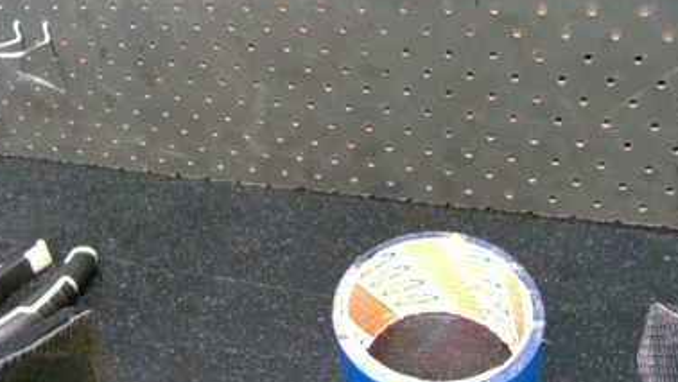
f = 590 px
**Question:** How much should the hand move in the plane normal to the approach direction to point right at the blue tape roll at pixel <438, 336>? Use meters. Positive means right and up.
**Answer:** (0.03, -0.16)

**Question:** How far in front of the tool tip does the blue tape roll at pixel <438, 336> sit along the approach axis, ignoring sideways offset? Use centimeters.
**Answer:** 14

